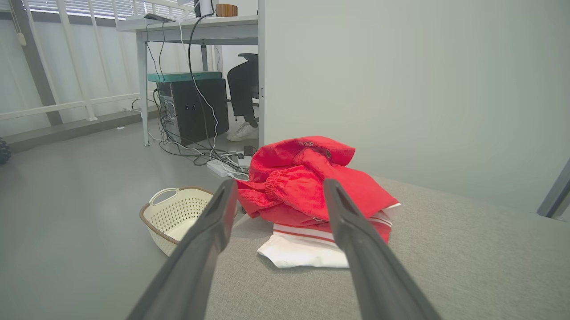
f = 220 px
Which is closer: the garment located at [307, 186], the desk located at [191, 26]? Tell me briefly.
The garment, it seems.
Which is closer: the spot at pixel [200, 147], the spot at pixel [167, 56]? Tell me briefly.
The spot at pixel [200, 147], it seems.
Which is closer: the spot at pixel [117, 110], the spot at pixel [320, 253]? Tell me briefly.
The spot at pixel [320, 253], it seems.
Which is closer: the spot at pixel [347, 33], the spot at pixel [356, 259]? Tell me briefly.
The spot at pixel [356, 259], it seems.
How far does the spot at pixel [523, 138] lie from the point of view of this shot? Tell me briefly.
Roughly 587 mm from the viewpoint.
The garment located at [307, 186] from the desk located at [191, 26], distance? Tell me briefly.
Straight line: 1006 mm.
